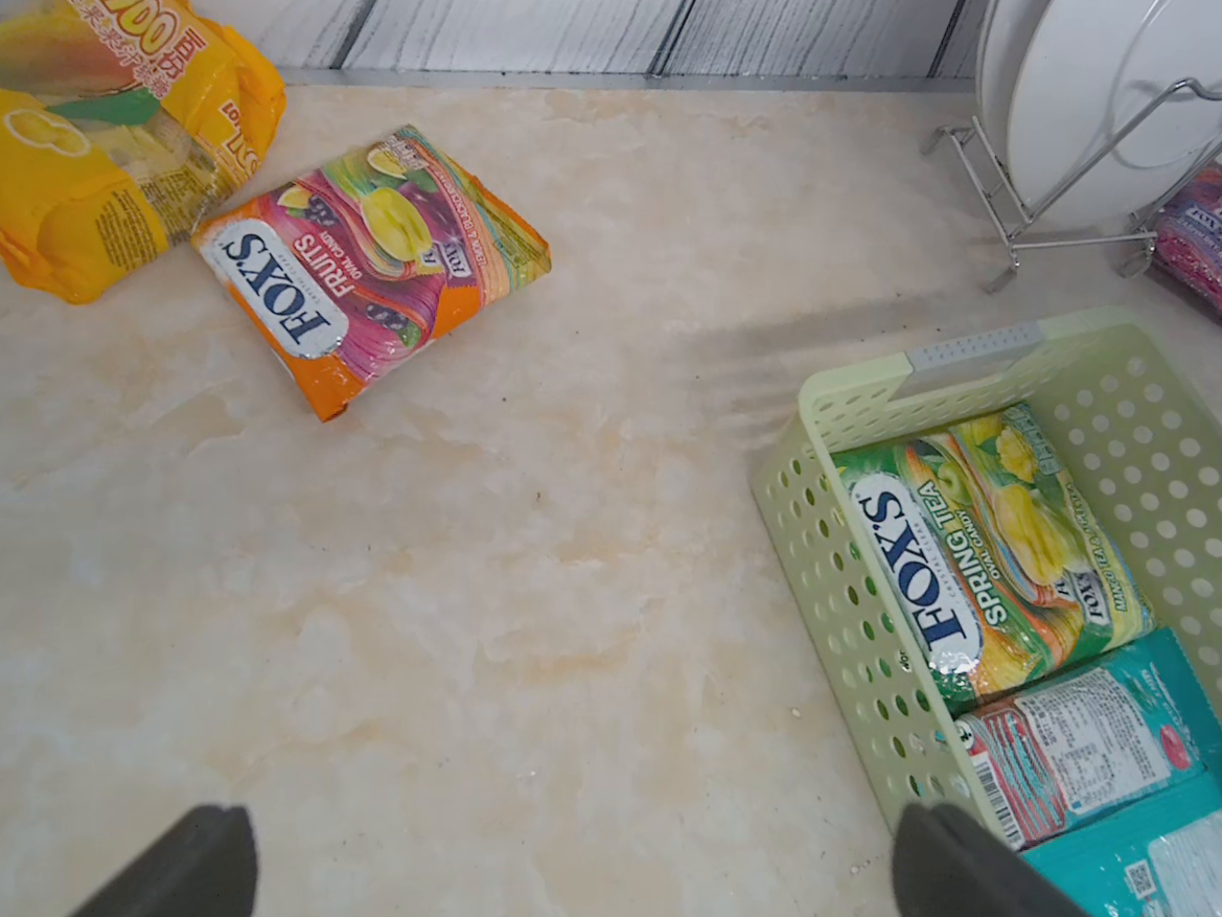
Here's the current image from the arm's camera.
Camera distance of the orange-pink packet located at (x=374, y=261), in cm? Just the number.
38.0
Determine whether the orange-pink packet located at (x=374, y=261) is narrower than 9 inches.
yes
